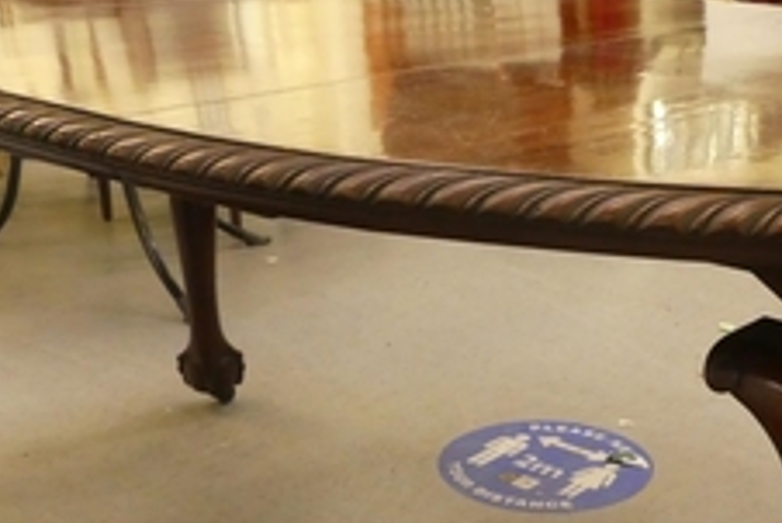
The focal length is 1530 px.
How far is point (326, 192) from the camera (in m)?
1.044
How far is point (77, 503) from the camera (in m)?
1.888
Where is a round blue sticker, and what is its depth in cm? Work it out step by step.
Pixel: (544, 465)
Endpoints: (437, 462), (652, 469)
Apparent size = √((652 − 437)² + (469 − 462)²) = 215 px
Real size ≈ 28.1 cm
Distance = focal length × real size ÷ apparent size = 1530 × 28.1 ÷ 215 = 200.0 cm
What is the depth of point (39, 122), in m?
1.139
